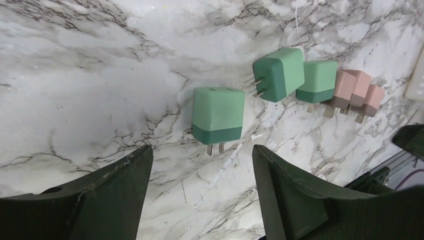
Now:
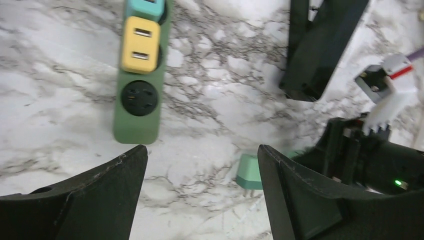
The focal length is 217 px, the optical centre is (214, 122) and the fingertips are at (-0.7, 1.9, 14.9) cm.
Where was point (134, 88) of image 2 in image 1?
out of view
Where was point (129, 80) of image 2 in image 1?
out of view
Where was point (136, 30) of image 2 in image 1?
out of view
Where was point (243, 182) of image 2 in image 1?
[204, 134]
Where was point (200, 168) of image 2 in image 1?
[120, 123]
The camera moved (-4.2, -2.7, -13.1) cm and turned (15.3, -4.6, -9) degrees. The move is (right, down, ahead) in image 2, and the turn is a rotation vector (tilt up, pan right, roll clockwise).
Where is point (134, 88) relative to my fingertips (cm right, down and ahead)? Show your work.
In image 1: out of view, so can't triangulate
Estimated depth ≈ 21.5 cm
Right of the camera = (x - centre x) · depth / focal length = (134 - 214) · 21.5 / 217 = -7.9 cm
Down from the camera = (y - centre y) · depth / focal length = (88 - 122) · 21.5 / 217 = -3.4 cm
From the fingertips = (right, down, depth) - fingertips = (-7.9, -3.4, 21.5) - (-0.7, 1.9, 14.9) = (-7.2, -5.3, 6.6) cm
Between the fingers? no
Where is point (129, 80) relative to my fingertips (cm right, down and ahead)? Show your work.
In image 1: out of view, so can't triangulate
Estimated depth ≈ 21.3 cm
Right of the camera = (x - centre x) · depth / focal length = (129 - 214) · 21.3 / 217 = -8.3 cm
Down from the camera = (y - centre y) · depth / focal length = (80 - 122) · 21.3 / 217 = -4.1 cm
From the fingertips = (right, down, depth) - fingertips = (-8.3, -4.1, 21.3) - (-0.7, 1.9, 14.9) = (-7.6, -6.0, 6.4) cm
Between the fingers? no
